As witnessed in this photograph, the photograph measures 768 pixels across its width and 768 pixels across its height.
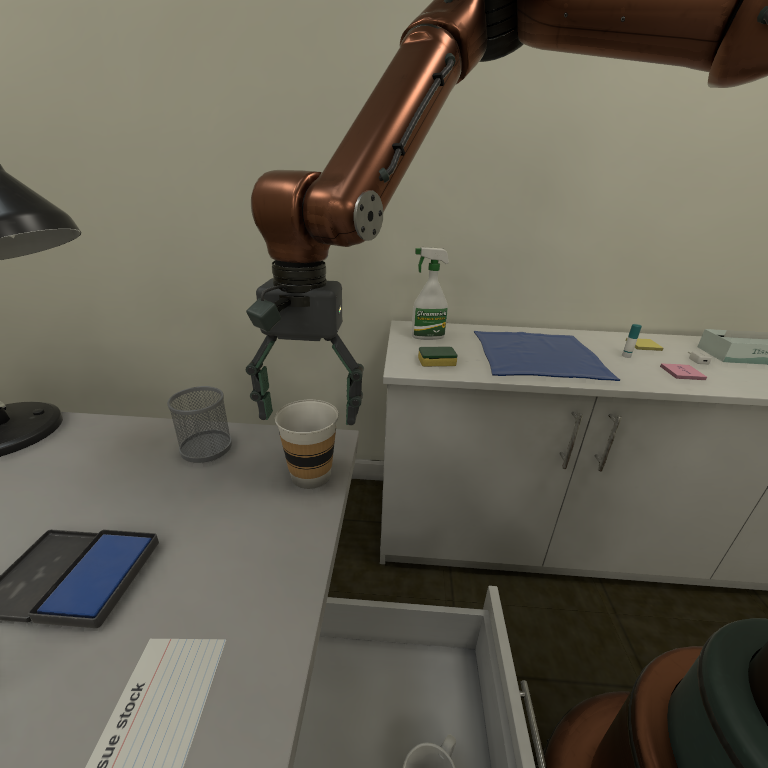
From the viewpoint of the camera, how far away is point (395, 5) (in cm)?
101.6

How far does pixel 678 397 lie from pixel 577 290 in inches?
19.65

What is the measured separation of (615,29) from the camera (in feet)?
1.259

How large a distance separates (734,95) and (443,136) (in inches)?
30.44

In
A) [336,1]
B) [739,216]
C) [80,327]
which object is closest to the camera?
[336,1]

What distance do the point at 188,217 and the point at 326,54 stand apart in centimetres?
63.3

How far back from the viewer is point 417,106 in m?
0.410

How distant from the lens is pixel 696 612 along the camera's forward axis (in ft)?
4.041

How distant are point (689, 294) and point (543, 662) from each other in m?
1.222

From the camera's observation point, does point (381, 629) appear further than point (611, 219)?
No

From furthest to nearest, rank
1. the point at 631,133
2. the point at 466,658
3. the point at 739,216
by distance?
the point at 739,216 → the point at 631,133 → the point at 466,658

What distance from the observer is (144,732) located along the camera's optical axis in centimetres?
32.9

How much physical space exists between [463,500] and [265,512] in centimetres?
75.6

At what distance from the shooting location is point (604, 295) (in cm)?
131.7

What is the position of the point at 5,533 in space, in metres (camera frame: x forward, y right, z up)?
(0.503, -0.483, -0.191)

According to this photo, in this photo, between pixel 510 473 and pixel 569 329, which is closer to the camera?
pixel 510 473

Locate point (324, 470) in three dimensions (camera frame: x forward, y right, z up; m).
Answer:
(0.585, -0.088, -0.128)

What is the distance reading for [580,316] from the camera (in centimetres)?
135.4

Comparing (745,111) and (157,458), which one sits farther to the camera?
(745,111)

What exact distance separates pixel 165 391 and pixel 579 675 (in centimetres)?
168.8

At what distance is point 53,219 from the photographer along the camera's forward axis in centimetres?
46.2

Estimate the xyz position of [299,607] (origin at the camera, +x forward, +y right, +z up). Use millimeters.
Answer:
(430, -92, -243)

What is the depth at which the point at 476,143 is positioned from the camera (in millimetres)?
1143
